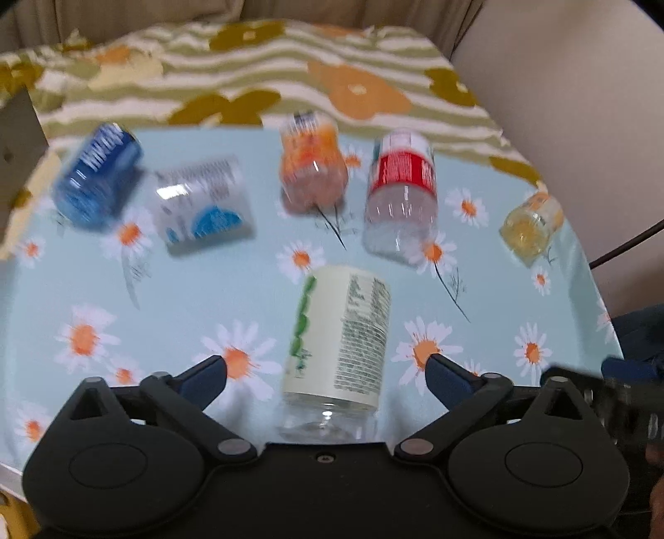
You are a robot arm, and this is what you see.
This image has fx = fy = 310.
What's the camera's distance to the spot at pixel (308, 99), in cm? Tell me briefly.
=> The distance from the camera to the spot at pixel (308, 99) is 58.5 centimetres.
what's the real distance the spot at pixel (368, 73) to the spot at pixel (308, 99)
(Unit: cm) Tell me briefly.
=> Straight-line distance, the spot at pixel (368, 73) to the spot at pixel (308, 99): 30.2 centimetres.
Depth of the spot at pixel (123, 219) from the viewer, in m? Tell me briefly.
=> Looking through the camera, the spot at pixel (123, 219) is about 0.244 metres away.
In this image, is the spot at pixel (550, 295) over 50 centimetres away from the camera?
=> No
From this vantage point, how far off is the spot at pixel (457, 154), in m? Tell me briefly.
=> From where the picture was taken, the spot at pixel (457, 154) is about 0.540 metres away.
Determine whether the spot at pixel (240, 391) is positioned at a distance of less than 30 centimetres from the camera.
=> Yes
